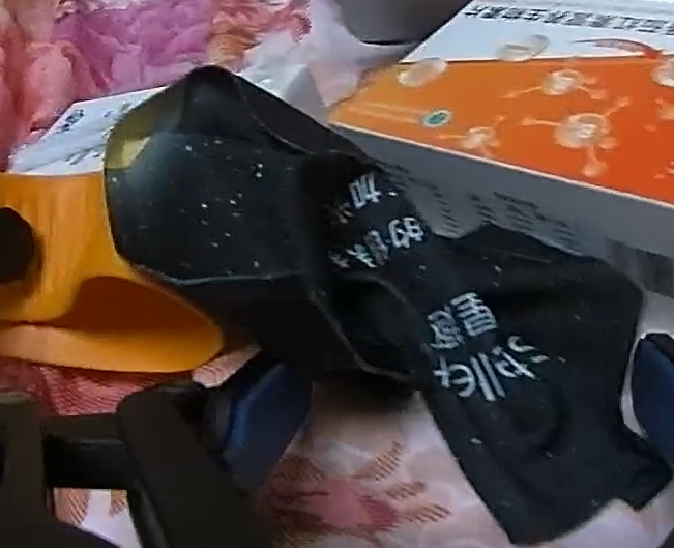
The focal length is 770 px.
how far away is the spot at (34,256) from the spot at (579,293)
(A) 12.8 cm
(B) 8.4 cm
Answer: (A) 12.8 cm
What distance separates the spot at (399,274) from the camera?
(A) 7.1 cm
(B) 13.6 cm
Answer: (B) 13.6 cm
Is the spot at (397,312) at less than 5.7 cm from the camera?
(A) Yes
(B) No
Answer: (B) No
